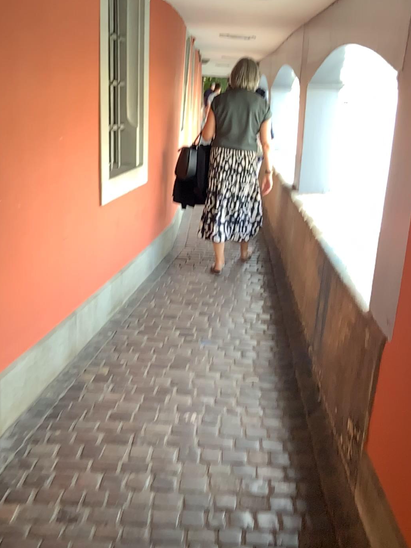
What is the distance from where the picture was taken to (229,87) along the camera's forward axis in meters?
4.83

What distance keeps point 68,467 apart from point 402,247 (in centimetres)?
148

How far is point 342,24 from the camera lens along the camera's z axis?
3.35 m

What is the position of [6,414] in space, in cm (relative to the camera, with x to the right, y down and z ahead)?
(-84, 59, 269)

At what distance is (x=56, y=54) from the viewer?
2.85 m

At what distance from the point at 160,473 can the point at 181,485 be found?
0.36 feet

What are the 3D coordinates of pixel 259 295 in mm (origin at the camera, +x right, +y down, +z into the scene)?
(393, 156, 4637)

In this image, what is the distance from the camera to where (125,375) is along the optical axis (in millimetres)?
3262

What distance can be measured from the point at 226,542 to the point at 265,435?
717 mm

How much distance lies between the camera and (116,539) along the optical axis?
2061 millimetres

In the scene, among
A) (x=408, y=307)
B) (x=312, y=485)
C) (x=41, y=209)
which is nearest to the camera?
(x=408, y=307)

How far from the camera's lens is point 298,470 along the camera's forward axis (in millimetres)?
2485

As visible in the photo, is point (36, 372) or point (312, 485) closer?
point (312, 485)

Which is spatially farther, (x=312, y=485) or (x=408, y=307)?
(x=312, y=485)

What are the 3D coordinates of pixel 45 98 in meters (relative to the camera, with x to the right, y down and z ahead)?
(-0.70, -0.76, 2.78)

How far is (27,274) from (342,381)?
1.42m

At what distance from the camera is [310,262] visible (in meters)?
3.81

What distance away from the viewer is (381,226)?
84.9 inches

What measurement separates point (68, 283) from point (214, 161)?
199 centimetres

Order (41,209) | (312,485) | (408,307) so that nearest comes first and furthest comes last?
1. (408,307)
2. (312,485)
3. (41,209)

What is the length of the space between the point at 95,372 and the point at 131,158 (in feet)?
5.37

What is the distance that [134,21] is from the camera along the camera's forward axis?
4124 mm
